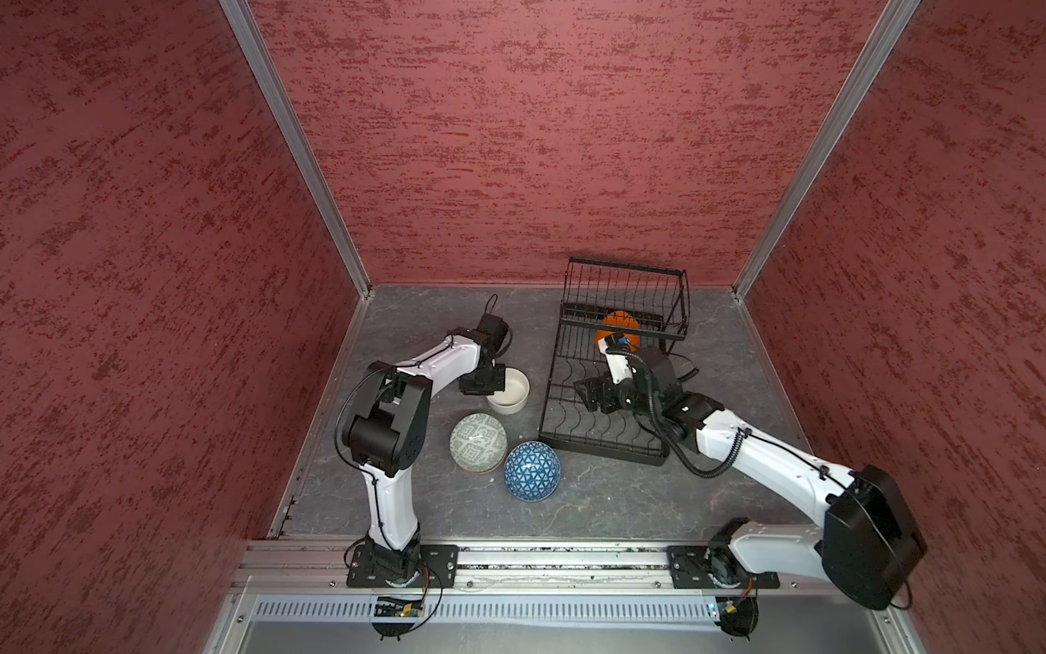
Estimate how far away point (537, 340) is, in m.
1.110
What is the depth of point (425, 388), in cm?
51.9
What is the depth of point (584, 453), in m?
0.889
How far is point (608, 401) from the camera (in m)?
0.739
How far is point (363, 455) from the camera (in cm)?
54.5
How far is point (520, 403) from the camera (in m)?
0.930
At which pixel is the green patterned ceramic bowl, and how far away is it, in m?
(479, 442), 0.870 m
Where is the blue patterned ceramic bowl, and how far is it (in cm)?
(532, 470), 84.5 cm
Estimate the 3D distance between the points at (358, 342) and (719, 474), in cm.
97.2
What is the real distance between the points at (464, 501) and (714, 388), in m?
0.674
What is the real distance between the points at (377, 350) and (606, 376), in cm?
65.8
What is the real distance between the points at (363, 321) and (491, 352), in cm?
59.3
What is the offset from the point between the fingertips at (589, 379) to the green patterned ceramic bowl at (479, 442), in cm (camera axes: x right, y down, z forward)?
-23.9, 14.4, 2.9
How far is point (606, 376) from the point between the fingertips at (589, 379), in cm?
8.5
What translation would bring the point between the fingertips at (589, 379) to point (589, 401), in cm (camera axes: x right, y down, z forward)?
-1.4, 2.9, -9.2
